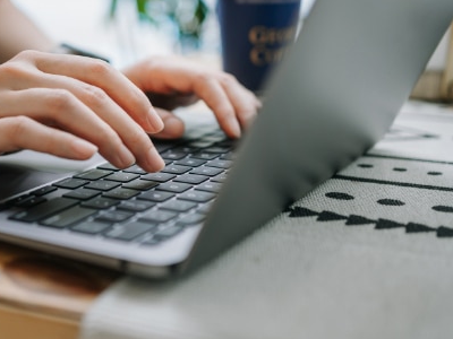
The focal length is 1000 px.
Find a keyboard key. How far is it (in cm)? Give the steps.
Position in the image: (44, 209)
Edges: (10, 218), (76, 200)
Apparent size = √((76 - 10)² + (218 - 200)²) = 68 px
Actual size ≈ 4.1 cm
Depth = focal length × actual size / apparent size = 1000 × 4.1 / 68 = 60.3 cm
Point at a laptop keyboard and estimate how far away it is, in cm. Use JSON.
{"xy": [134, 192], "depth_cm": 63.8}
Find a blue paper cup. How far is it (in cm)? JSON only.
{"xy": [257, 20], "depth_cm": 107.4}
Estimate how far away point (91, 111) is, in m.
0.643
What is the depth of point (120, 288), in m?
0.536
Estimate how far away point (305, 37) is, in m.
0.525
